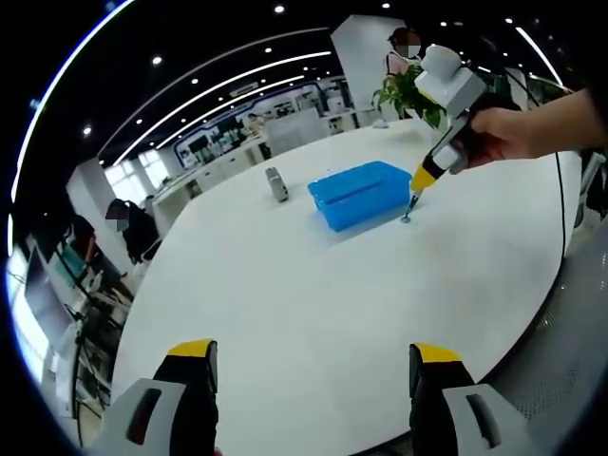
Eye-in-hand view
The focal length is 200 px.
- Compute the depth of pixel <372, 115> in camera coordinates.
a) 103.9 inches
b) 201.2 inches
- a
- Compute the depth of pixel <345, 229> in camera coordinates.
a) 13.0 inches
b) 49.1 inches
c) 25.3 inches
d) 95.4 inches
- a
- Compute the depth of pixel <217, 207> in camera coordinates.
a) 49.2 inches
b) 7.6 inches
c) 26.4 inches
d) 14.1 inches
- c
- Compute the depth of pixel <160, 179> in camera coordinates.
a) 20.0 inches
b) 39.9 inches
c) 79.6 inches
d) 159.0 inches
- d
